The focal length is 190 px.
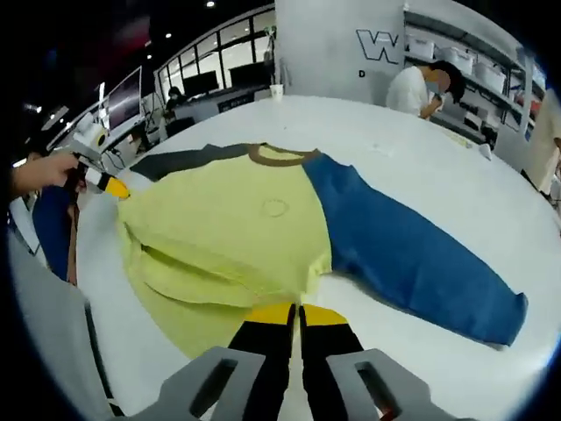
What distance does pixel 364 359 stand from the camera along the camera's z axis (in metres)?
0.052

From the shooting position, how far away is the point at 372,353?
0.054 metres

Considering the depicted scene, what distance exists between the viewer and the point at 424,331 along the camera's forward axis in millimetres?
123

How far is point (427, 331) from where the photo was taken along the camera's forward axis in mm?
121

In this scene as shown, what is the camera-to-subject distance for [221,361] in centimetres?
5.2
